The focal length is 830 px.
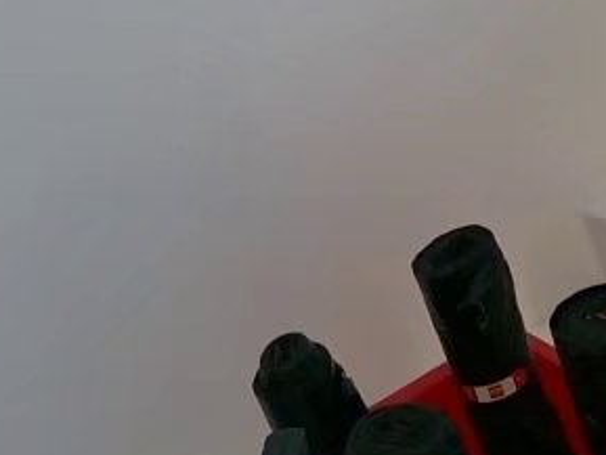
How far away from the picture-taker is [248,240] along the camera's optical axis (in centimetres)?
52.5

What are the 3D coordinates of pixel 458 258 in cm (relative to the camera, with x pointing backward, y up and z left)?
(-39.4, -1.5, -7.5)

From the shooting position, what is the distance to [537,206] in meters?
0.60

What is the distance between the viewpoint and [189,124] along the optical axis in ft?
1.63

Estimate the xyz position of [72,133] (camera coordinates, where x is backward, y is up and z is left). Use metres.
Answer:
(-0.476, 0.053, 0.124)

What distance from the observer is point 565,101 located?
1.911 feet

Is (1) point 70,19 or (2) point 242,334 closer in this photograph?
(1) point 70,19

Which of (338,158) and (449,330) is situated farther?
(338,158)

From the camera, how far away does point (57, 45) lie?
464 mm

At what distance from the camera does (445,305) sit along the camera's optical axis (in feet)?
1.28

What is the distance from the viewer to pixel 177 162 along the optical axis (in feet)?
1.64

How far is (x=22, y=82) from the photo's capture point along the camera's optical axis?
1.517 ft

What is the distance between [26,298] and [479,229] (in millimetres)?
254

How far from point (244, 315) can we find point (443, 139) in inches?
6.88

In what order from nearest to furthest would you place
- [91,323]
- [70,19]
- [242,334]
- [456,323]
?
1. [456,323]
2. [70,19]
3. [91,323]
4. [242,334]

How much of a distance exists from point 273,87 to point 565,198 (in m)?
0.24

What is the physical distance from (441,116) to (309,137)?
3.73 inches

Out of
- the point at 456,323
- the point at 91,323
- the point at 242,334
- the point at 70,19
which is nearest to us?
the point at 456,323

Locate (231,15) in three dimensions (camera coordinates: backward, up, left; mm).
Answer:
(-490, 124, 41)

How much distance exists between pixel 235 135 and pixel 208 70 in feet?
0.14

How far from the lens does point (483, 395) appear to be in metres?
0.41

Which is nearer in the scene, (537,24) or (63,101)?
(63,101)

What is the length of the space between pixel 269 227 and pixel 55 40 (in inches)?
6.41
